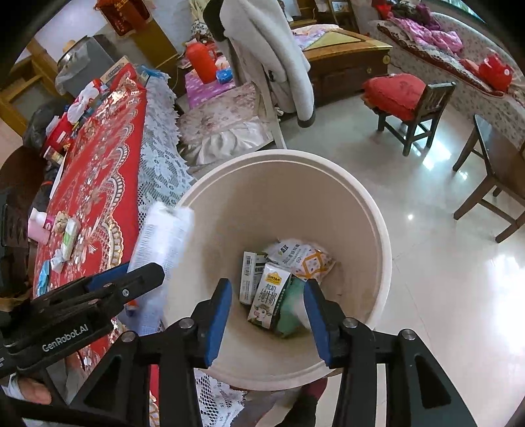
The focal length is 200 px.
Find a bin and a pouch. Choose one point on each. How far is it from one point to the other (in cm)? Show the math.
Bin: at (375, 212), depth ≈ 17.1 cm
Pouch: at (301, 256), depth ≈ 40.6 cm
Gap across the image ≈ 7.3 cm
Depth gap = 40.6 - 17.1 = 23.5 cm
Distance = sqrt(gap across the image^2 + depth gap^2) = sqrt(7.3^2 + 23.5^2) = 24.6 cm
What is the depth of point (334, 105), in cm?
116.8
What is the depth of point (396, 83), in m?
0.634
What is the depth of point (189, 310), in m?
0.237
